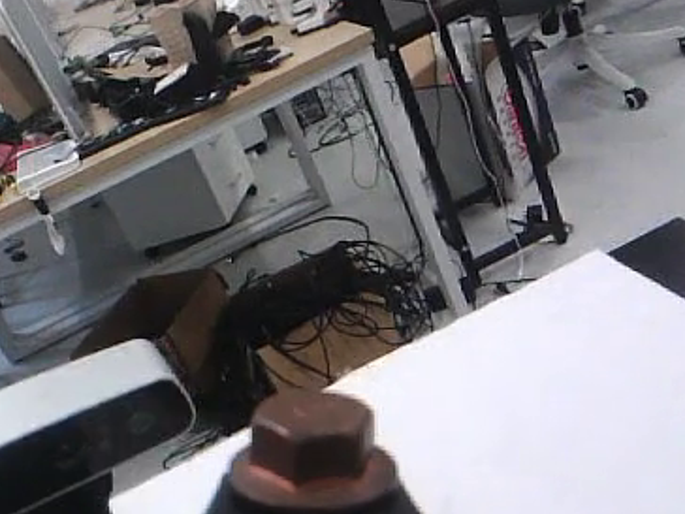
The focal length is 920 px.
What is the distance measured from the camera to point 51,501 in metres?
0.231

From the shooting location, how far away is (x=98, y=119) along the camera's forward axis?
1.975 meters

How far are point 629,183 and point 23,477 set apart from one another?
7.598ft

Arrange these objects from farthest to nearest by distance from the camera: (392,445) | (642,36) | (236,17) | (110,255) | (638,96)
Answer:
(110,255) → (642,36) → (638,96) → (236,17) → (392,445)

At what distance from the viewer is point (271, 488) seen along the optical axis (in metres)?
0.101

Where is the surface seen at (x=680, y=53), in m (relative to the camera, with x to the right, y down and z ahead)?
(1.053, -0.633, 2.968)

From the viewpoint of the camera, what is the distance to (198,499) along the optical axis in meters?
0.702

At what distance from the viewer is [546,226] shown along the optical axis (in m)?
2.297

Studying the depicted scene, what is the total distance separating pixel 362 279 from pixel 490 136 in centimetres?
66.3

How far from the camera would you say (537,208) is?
2.400 metres

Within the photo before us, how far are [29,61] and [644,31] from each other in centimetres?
218.6

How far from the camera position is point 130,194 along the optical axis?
3.146 metres

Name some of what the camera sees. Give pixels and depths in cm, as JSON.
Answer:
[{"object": "wooden desk", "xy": [164, 144], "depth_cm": 171.4}]

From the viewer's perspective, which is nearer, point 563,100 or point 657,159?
point 657,159

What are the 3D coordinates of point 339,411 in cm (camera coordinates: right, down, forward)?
(0.0, 1.7, 10.4)

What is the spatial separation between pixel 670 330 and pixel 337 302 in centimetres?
137.3

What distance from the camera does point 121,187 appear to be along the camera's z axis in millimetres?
3131

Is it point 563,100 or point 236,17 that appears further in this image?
point 563,100
